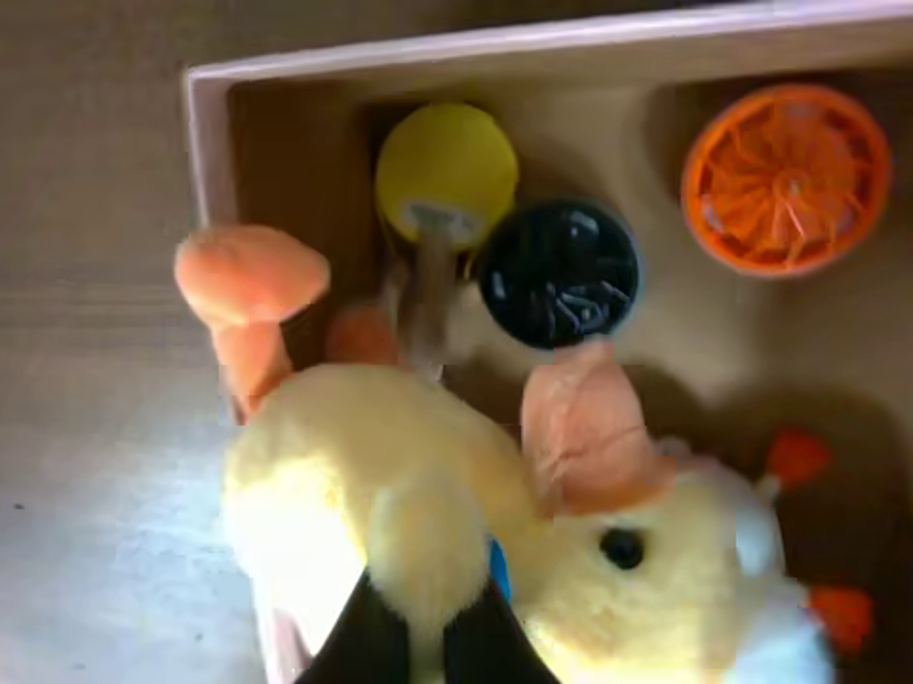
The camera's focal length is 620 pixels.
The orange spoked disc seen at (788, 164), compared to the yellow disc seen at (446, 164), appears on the right side in the image.
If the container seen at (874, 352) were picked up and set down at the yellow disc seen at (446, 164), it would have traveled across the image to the left.
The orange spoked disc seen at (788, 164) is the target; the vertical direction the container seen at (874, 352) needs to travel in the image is up.
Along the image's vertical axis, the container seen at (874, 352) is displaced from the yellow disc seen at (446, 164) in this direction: down.
